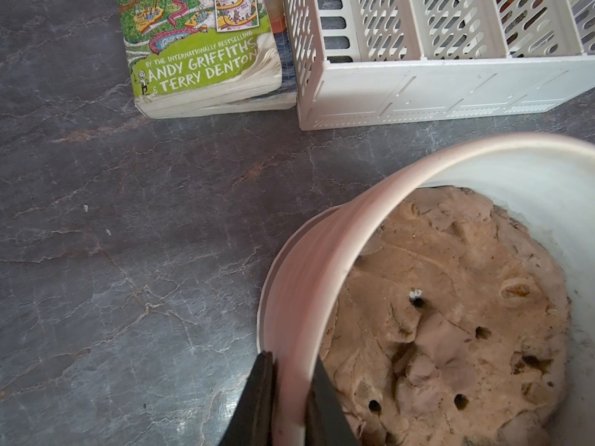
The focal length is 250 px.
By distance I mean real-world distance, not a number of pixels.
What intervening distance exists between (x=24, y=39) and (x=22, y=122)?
0.261 ft

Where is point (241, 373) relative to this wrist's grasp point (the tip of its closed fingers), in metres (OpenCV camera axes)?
(-0.048, 0.078, 0.132)

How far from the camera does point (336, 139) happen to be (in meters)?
0.275

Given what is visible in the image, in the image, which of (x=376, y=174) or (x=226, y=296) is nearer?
(x=226, y=296)

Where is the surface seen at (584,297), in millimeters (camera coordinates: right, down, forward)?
(158, 38, 143)

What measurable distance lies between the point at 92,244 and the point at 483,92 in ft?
1.307

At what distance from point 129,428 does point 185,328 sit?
0.085 metres

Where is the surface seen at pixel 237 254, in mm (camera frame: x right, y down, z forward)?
(-58, 28, 240)

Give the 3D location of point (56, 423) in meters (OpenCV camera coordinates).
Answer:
(-0.196, 0.153, 0.197)

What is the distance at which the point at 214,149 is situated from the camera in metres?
0.249

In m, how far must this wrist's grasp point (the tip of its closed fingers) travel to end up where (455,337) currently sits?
0.085

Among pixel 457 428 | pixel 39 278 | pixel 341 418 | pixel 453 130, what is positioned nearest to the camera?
pixel 341 418

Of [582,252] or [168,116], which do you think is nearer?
[582,252]

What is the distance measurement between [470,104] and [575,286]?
20.4cm

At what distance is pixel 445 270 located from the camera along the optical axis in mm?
130

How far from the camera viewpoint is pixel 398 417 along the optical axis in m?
0.118

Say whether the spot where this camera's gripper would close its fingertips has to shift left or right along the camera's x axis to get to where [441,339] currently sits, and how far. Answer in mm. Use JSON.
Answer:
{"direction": "right", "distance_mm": 72}

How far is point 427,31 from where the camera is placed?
0.296 meters

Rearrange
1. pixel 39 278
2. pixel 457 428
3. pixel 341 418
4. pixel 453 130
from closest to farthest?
pixel 341 418, pixel 457 428, pixel 39 278, pixel 453 130

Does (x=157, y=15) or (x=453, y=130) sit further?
(x=453, y=130)

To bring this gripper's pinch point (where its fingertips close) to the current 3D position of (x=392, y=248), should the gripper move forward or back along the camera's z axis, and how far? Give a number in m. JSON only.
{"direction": "forward", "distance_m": 0.034}

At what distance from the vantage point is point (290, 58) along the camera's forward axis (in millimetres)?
257

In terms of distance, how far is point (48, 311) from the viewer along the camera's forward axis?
0.206 m

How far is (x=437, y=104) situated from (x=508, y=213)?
16.5cm

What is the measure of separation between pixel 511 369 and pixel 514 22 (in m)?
0.341

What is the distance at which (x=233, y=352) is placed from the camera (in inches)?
8.98

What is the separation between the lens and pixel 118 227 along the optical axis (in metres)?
0.224
